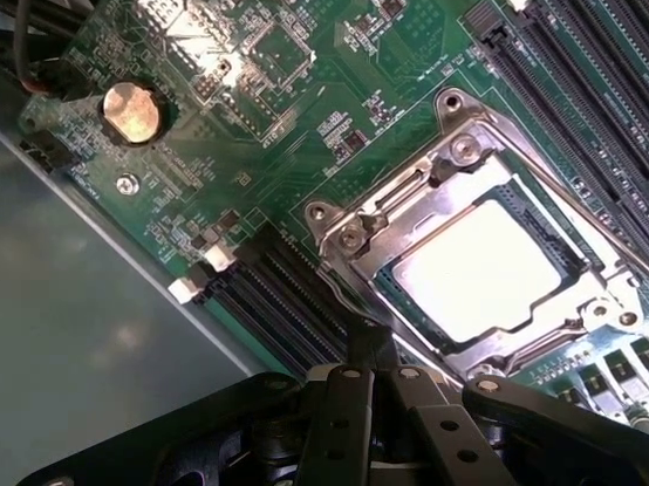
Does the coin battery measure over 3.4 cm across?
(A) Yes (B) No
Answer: B
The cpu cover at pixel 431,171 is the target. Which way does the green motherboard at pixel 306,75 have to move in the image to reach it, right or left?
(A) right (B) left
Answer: A
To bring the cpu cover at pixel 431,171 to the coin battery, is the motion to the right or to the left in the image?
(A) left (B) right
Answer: A
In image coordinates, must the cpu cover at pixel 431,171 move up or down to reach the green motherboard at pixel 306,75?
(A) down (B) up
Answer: B
